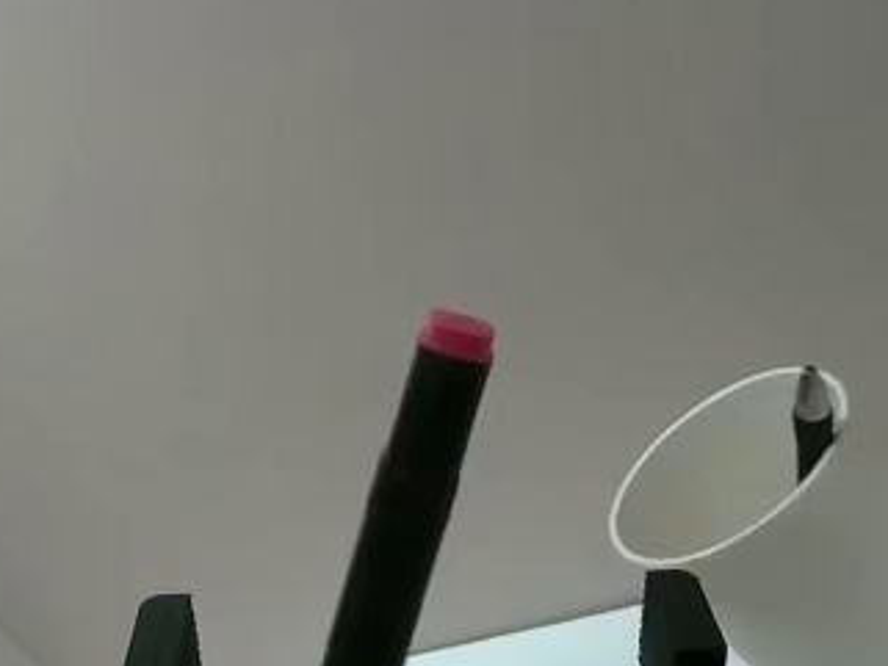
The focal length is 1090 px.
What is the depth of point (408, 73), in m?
0.421
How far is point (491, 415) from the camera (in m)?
0.507
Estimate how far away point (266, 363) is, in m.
0.557
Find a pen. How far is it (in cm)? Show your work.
Pixel: (385, 570)
Edge pixels: (343, 584), (420, 607)
Size in pixels = √((420 - 343)² + (607 - 584)²) = 80 px
Physical size ≈ 1.1 cm
Distance from the camera = focal length · physical size / size in pixels = 1090 · 1.1 / 80 = 15.0 cm
